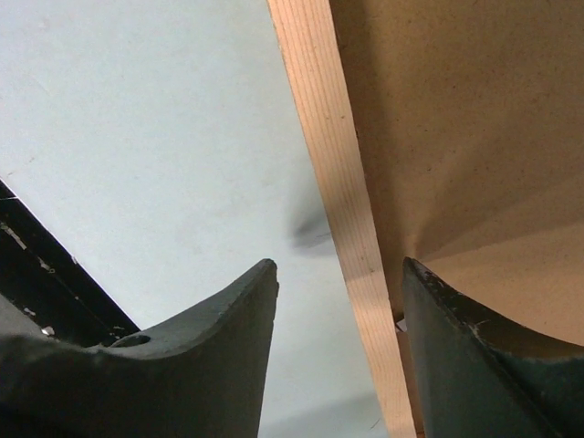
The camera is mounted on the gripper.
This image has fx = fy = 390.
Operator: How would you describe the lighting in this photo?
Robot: Bright, with soft shadows
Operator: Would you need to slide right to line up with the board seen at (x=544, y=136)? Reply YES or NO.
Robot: YES
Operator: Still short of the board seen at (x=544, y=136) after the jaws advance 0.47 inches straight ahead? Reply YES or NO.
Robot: YES
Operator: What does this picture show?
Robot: A dark two-fingered gripper is positioned over a long, narrow strip of light wood, with a pale grey surface on one side and a brown surface on the other.
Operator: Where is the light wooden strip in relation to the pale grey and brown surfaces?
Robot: The wooden strip lies between the pale grey surface on the left and the brown surface on the right.
